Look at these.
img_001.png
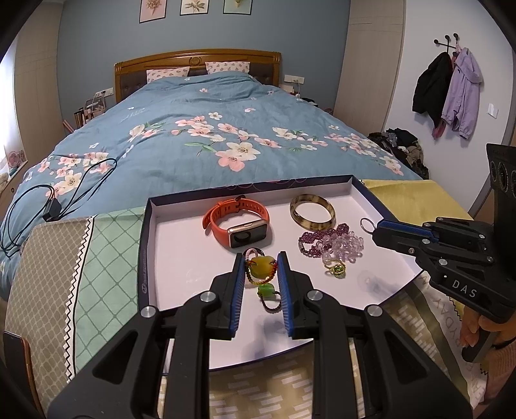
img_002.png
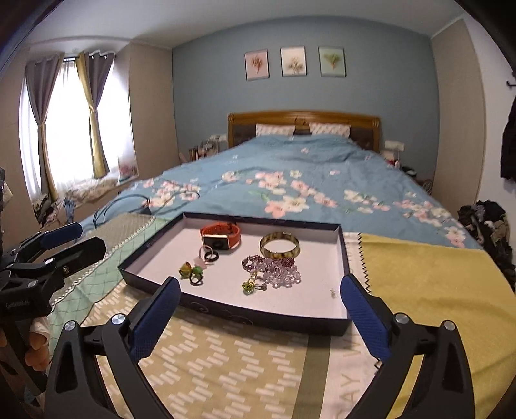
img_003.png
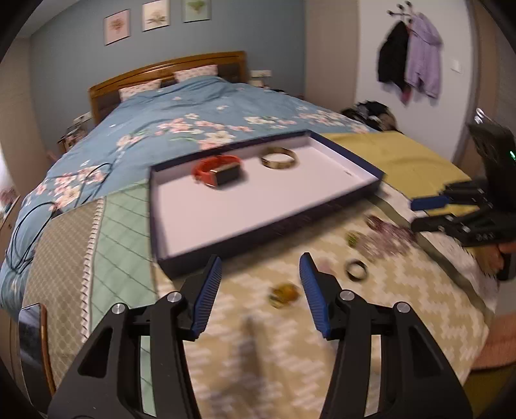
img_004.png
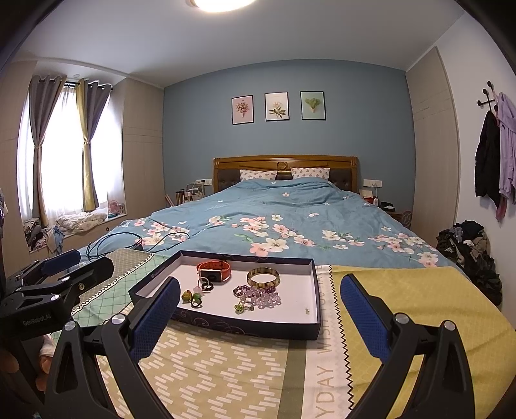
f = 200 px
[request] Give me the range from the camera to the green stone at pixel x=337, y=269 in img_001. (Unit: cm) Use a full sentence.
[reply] The green stone at pixel x=337, y=269 in img_001 appears at a camera distance of 19.1 cm.
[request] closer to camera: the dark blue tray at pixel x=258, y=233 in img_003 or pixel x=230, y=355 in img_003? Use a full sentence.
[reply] In the depth comparison of the dark blue tray at pixel x=258, y=233 in img_003 and pixel x=230, y=355 in img_003, the closer one is pixel x=230, y=355 in img_003.
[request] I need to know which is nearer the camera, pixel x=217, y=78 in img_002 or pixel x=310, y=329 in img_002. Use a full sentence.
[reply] Of pixel x=310, y=329 in img_002 and pixel x=217, y=78 in img_002, the one nearer the lens is pixel x=310, y=329 in img_002.
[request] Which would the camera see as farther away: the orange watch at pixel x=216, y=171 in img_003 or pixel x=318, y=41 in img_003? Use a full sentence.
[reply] Of the orange watch at pixel x=216, y=171 in img_003 and pixel x=318, y=41 in img_003, the camera is farther from pixel x=318, y=41 in img_003.
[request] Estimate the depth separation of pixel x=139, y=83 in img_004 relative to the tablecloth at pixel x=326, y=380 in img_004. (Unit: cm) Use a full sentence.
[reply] Taking the tablecloth at pixel x=326, y=380 in img_004 as the reference, pixel x=139, y=83 in img_004 is farther away by 174.9 cm.
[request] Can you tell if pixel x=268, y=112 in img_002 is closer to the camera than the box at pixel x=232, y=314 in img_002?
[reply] nope
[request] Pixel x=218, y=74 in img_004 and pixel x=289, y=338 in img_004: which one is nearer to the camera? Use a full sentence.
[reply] When pixel x=218, y=74 in img_004 and pixel x=289, y=338 in img_004 are compared by distance to the camera, the closer is pixel x=289, y=338 in img_004.
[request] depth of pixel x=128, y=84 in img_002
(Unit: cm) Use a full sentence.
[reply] The estimated depth of pixel x=128, y=84 in img_002 from the camera is 156.8 cm.
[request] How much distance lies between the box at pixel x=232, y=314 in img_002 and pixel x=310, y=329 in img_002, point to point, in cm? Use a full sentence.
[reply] The segment joining the box at pixel x=232, y=314 in img_002 and pixel x=310, y=329 in img_002 has a length of 7.9 cm.
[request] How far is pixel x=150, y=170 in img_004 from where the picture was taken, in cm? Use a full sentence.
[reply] In camera coordinates, pixel x=150, y=170 in img_004 has a depth of 251.2 cm.
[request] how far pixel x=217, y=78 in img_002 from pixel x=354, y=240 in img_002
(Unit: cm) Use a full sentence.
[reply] The actual distance between pixel x=217, y=78 in img_002 and pixel x=354, y=240 in img_002 is close to 268.6 cm.
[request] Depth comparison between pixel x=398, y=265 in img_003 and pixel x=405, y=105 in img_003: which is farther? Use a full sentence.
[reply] Ranking pixel x=398, y=265 in img_003 and pixel x=405, y=105 in img_003 by depth, the farther comes out as pixel x=405, y=105 in img_003.
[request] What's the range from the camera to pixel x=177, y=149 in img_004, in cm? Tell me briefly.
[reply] The depth of pixel x=177, y=149 in img_004 is 263.6 cm.
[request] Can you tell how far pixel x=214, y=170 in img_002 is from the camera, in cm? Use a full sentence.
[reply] As far as I can tell, pixel x=214, y=170 in img_002 is 112.0 cm from the camera.
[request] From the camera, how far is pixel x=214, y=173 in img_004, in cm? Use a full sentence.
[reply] The distance between the lens and pixel x=214, y=173 in img_004 is 249.2 cm.
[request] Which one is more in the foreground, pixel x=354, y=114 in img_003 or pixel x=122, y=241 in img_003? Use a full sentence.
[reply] In the depth comparison of pixel x=354, y=114 in img_003 and pixel x=122, y=241 in img_003, the closer one is pixel x=122, y=241 in img_003.
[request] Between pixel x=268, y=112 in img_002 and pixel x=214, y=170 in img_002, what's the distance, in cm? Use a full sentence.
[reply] Measured in 3D, the distance from pixel x=268, y=112 in img_002 to pixel x=214, y=170 in img_002 is 140.3 cm.
